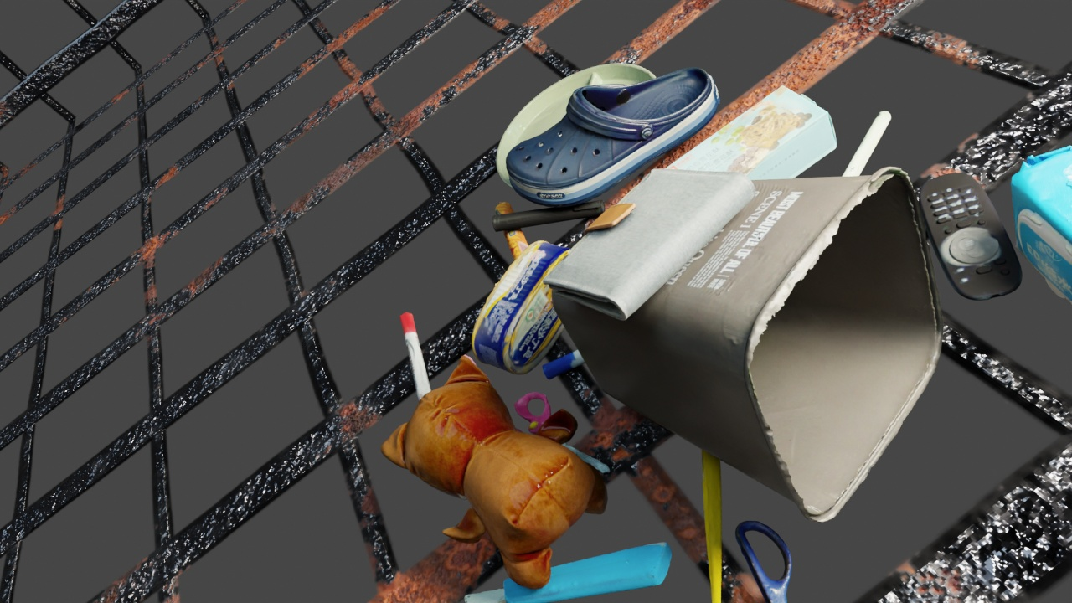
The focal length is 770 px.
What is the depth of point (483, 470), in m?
0.59
